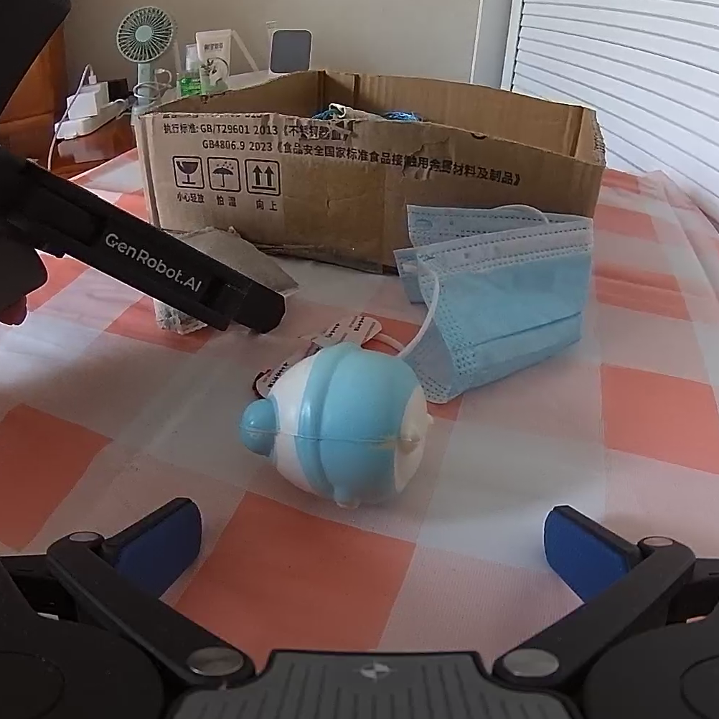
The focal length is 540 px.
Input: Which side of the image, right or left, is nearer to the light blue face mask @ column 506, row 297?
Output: Right
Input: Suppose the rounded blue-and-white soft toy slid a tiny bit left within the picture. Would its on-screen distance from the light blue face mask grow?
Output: Yes
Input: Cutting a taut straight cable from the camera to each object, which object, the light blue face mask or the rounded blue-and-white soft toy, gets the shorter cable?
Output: The rounded blue-and-white soft toy
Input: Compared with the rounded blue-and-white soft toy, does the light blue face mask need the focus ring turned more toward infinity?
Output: Yes
